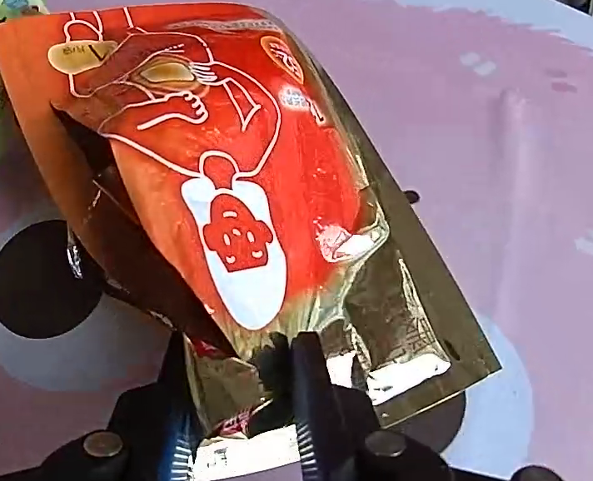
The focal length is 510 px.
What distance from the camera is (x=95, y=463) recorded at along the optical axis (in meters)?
0.070

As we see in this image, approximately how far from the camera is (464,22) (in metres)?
0.230

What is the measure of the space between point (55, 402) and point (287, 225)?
86 millimetres

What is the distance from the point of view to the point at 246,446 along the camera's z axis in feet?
0.365

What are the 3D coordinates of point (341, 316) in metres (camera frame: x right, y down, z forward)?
(0.012, 0.020, 0.133)

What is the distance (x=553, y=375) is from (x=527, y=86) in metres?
0.131

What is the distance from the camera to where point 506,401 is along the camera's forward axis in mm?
144

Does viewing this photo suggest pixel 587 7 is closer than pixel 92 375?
No

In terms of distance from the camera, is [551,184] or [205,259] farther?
[551,184]

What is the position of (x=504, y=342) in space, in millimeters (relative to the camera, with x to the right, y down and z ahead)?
(67, 33, 153)

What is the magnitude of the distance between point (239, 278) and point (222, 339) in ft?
0.045

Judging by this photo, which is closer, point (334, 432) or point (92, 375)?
point (334, 432)

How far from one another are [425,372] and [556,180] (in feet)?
0.336

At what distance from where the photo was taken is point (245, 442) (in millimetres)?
110

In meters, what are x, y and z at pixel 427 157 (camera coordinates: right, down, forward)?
(0.049, -0.030, 0.185)

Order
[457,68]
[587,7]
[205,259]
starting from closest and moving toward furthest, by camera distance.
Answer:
1. [205,259]
2. [457,68]
3. [587,7]

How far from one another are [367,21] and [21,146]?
16.3 cm

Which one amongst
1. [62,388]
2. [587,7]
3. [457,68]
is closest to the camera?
[62,388]

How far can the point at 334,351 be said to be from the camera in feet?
0.426

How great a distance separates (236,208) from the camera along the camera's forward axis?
0.365 ft

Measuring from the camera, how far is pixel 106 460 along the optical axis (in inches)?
2.78

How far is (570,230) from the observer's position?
175 millimetres

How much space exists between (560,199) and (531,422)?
88 mm
